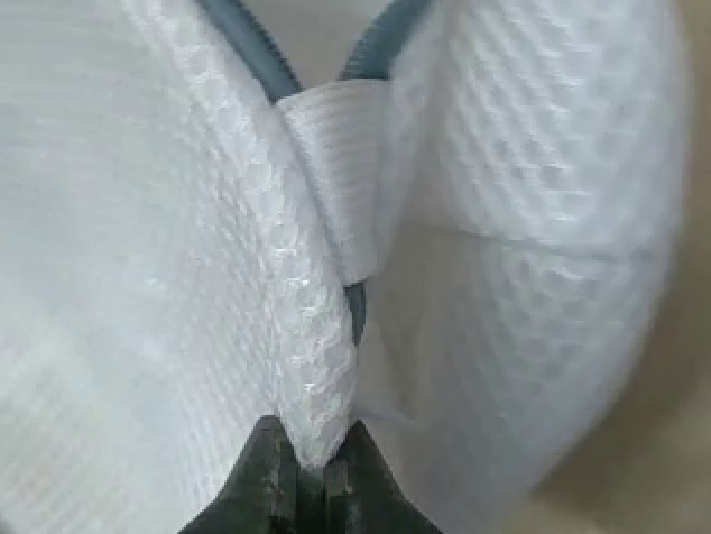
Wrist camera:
Which is the more faraway one, the surface at (483,355) or the surface at (312,427)? The surface at (483,355) is the farther one.
How far is the surface at (660,384) from where the picture was taken, in millimeters? Maybe 155 mm.
What's the distance from my viewpoint to the surface at (537,196), in millimeters? Its depth is about 146 mm.
the depth at the surface at (288,97), in millimeters? 125 mm.
